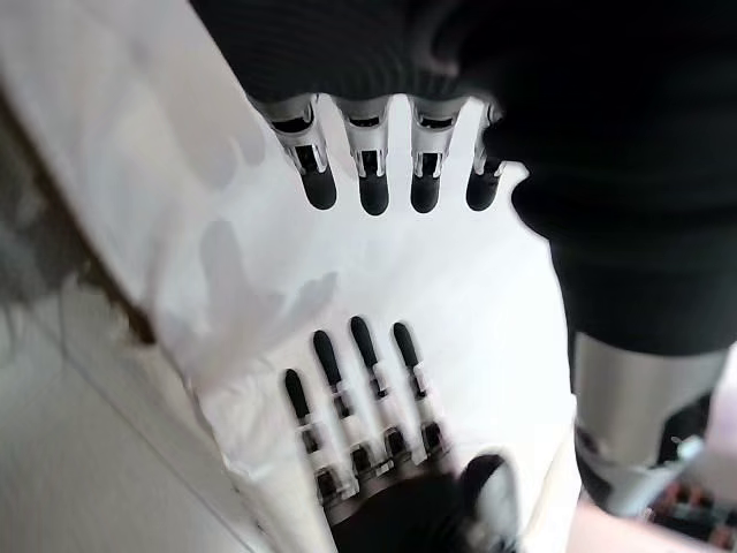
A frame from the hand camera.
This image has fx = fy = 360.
In this image, the depth of point (598,304) is roughly 0.092m.
Depth comparison of point (229,36) and point (371,169): the farther is point (371,169).
The camera depth at point (676,422) is 0.095m.
The camera depth at point (506,113) is 0.078m.
From point (615,288) to point (229,36) it is 0.114m.
